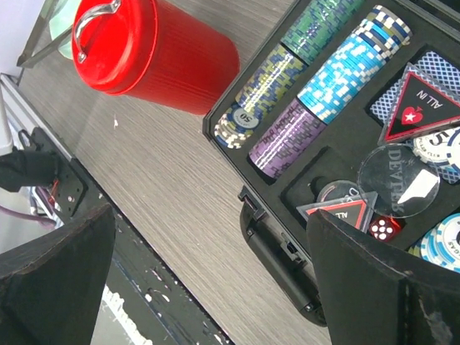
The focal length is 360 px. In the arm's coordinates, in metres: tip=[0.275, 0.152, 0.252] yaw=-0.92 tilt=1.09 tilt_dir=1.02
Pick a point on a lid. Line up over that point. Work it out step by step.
Lid: pixel (114, 27)
Spot straight below the gripper: (353, 213)
Offset right in the image ≈ -0.160 m
Offset up in the image ≈ 0.166 m
Image right, in the arm's axes = (cos(yaw), sin(yaw)) = (cos(-0.92), sin(-0.92)) = (0.606, -0.796)
Image up, in the arm's axes = (-sin(yaw), cos(yaw)) = (0.796, 0.606)
Move = offset right × image right + offset up × image up = -0.160 × (0.606, -0.796) + 0.166 × (0.796, 0.606) = (0.035, 0.228) m
New position = tip + move = (0.275, 0.152) + (0.035, 0.228) = (0.310, 0.380) m
Length of the move = √(0.035² + 0.228²) = 0.231 m
Lined up before moving (within 0.02 m)? 0.231 ≥ 0.02, so no
